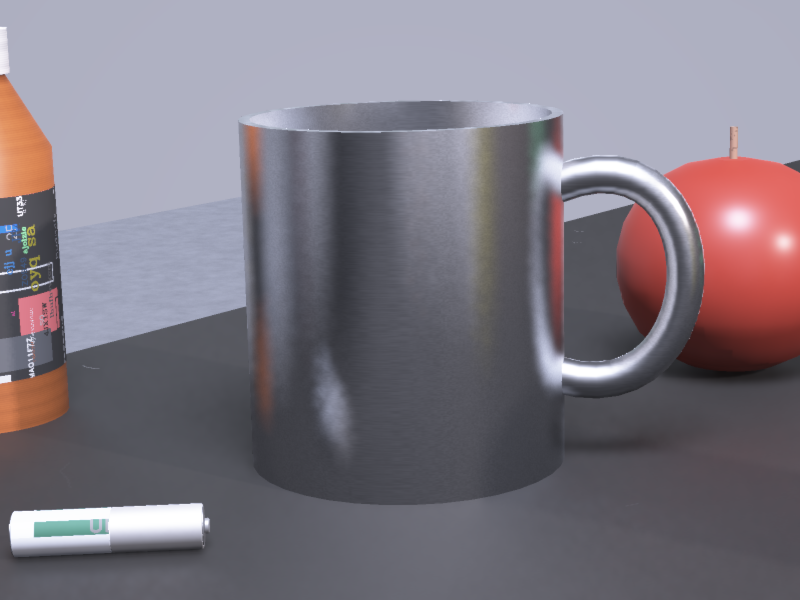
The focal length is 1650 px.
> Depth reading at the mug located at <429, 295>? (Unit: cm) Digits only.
40
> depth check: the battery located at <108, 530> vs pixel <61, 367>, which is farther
pixel <61, 367>
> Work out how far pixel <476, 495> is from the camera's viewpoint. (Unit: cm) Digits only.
41
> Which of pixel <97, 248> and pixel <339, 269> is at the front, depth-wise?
pixel <339, 269>
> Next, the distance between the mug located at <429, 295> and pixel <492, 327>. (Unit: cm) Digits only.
2
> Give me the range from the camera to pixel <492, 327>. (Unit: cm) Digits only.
41
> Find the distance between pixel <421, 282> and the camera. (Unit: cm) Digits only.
40
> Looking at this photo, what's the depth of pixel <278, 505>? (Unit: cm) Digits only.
41
